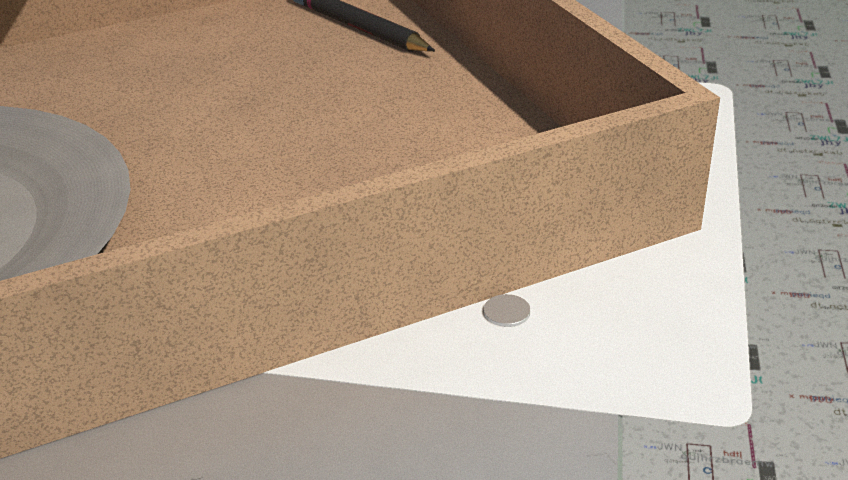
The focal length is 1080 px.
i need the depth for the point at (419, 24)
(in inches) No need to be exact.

29 inches.

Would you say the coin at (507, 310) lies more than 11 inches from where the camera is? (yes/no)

Yes.

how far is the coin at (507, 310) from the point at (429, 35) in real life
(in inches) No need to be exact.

12 inches.

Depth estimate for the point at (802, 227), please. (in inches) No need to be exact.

71 inches.

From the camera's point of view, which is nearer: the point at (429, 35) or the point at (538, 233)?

The point at (538, 233).

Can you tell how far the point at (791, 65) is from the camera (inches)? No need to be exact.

90 inches.

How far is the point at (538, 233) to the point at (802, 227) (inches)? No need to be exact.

57 inches.

